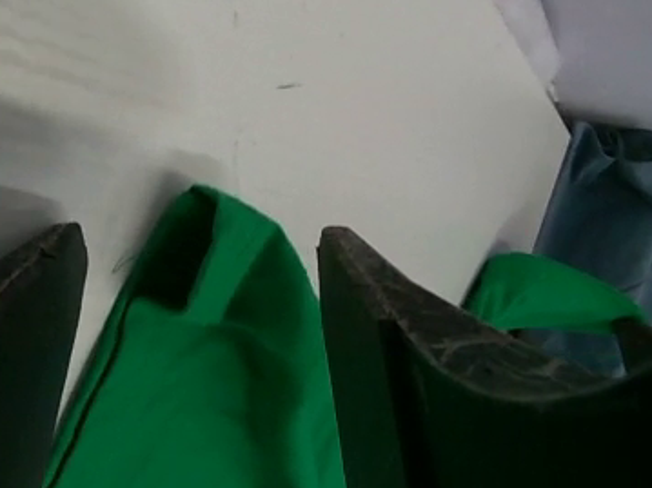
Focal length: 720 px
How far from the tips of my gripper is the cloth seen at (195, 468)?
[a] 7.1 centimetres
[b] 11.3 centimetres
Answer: b
